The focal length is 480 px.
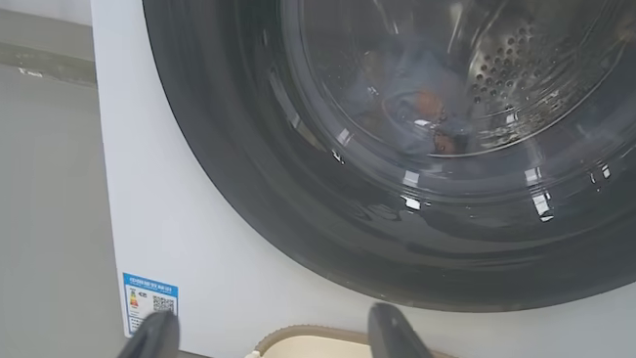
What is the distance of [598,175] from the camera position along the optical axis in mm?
380

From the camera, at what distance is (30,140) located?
2.949ft

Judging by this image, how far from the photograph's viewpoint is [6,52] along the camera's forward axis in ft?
3.52

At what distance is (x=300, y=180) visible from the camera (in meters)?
0.39

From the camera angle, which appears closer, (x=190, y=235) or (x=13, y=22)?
(x=190, y=235)

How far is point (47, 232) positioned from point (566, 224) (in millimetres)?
705

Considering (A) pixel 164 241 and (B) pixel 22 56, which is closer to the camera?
(A) pixel 164 241

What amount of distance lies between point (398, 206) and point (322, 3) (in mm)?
171

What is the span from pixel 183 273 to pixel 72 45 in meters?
0.84

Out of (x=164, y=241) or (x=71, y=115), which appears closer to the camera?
(x=164, y=241)

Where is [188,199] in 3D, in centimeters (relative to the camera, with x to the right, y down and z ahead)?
(-12.3, 2.0, 44.3)

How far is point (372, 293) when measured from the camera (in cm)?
42.4

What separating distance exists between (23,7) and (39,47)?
0.627 feet

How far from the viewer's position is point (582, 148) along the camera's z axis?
1.294ft

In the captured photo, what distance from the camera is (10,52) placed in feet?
3.52

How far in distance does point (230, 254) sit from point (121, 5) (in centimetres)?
24.1

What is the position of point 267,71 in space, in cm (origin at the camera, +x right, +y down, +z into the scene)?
(-4.0, -8.2, 37.8)

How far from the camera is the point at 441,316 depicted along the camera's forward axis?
0.48m

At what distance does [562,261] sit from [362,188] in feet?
0.55

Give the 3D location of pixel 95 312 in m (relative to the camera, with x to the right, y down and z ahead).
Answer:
(-0.298, 0.179, 0.600)

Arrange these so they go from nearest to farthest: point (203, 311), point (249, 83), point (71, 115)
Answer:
point (249, 83), point (203, 311), point (71, 115)

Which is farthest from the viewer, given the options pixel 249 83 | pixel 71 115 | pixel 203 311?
pixel 71 115

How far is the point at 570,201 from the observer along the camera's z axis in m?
0.39
